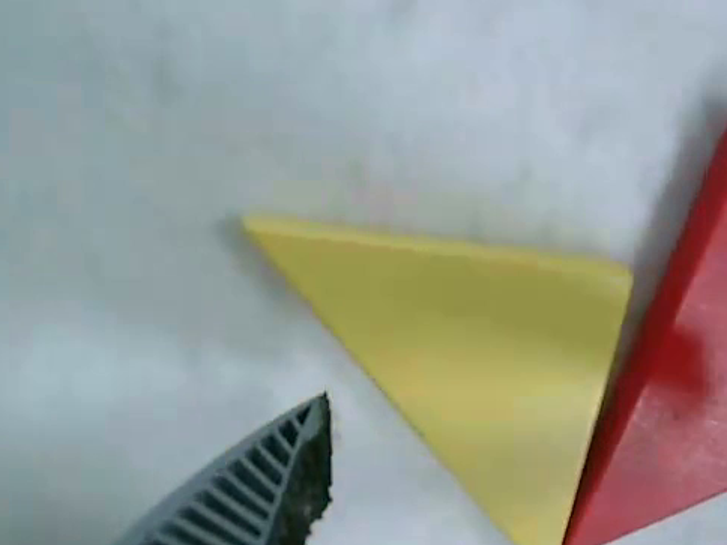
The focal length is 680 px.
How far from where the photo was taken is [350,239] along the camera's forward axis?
11.7cm

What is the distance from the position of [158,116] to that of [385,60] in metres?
0.04

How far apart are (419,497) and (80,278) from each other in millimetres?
80

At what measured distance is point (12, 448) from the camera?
0.445ft

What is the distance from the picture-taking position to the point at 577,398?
128 mm

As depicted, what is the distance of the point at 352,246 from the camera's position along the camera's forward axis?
4.60 inches

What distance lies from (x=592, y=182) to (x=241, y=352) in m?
0.07

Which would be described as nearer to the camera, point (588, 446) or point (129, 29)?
point (129, 29)

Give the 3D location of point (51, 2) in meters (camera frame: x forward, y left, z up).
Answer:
(0.111, 0.050, 0.043)

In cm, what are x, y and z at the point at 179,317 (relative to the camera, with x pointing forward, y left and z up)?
(12.7, 3.4, -0.8)

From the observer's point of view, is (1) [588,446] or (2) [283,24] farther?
(1) [588,446]

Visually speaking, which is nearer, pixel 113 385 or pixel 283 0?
pixel 283 0

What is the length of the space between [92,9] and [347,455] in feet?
0.30

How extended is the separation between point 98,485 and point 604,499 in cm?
10.4

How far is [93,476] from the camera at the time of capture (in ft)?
0.45

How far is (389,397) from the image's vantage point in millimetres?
127

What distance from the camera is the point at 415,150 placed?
11.7 centimetres

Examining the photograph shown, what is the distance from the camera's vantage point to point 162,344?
0.13m

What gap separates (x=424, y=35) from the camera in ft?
0.37

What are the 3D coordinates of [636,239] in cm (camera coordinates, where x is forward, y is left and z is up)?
(12.2, -4.9, 0.6)
